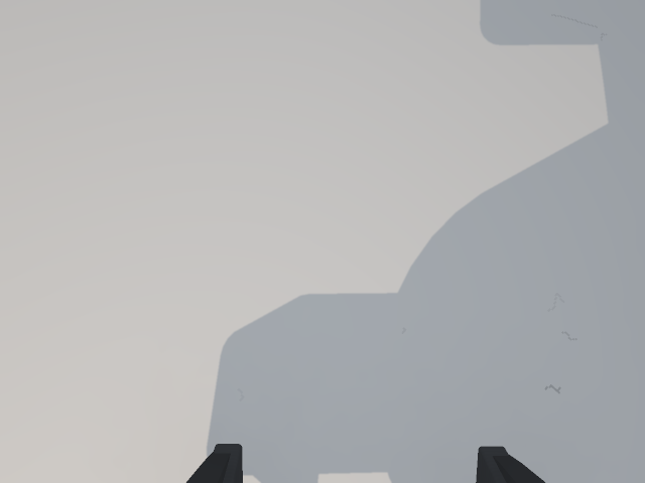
Q1. Depth estimate for the spot at (382, 204), please. No need to be exact.
A1. Around 161 millimetres

Q2. Under 200 millimetres from the camera, the spot at (400, 307)? Write 1 for yes and 0 for no.
A2. 1

Q3. the depth at the spot at (625, 26)? No need to be exact.
A3. Around 180 millimetres

Q4. What's the camera depth reading for the spot at (208, 333)? No need to be exact.
A4. Around 150 millimetres

Q5. What depth does the camera see the spot at (508, 341) at? No need to be exact.
A5. Around 154 millimetres

Q6. What's the range from the camera to the spot at (405, 380)? No need to be exact.
A6. Around 150 millimetres

Q7. Report the depth value at the spot at (593, 387). No need to be exact.
A7. Around 152 millimetres

Q8. If I drew a straight line from the spot at (625, 26) to the spot at (593, 387), how long would it be? No need to be exact.
A8. Around 113 millimetres

